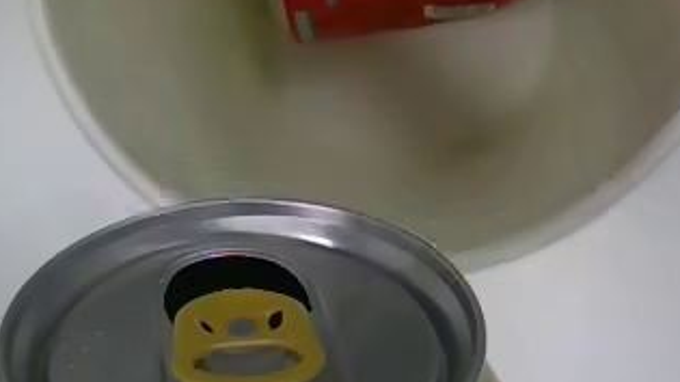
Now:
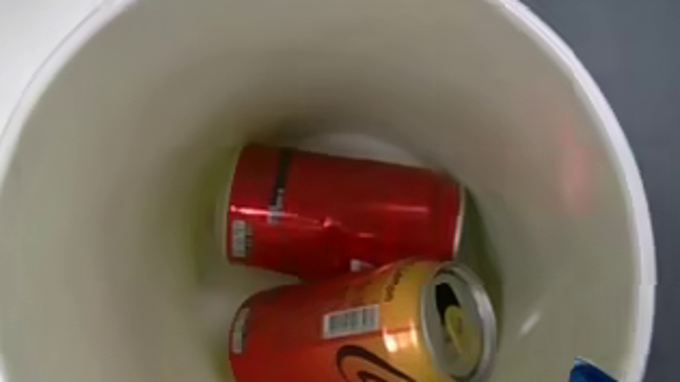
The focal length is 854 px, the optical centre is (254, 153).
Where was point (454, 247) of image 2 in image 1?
out of view
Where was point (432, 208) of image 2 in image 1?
out of view
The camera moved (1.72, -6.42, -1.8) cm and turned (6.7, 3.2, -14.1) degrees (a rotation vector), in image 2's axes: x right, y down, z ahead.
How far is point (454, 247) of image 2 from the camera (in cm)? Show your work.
Same point in image 1: out of view, so can't triangulate
Estimated depth ≈ 42.5 cm
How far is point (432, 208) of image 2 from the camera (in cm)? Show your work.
Same point in image 1: out of view, so can't triangulate
Estimated depth ≈ 42.8 cm
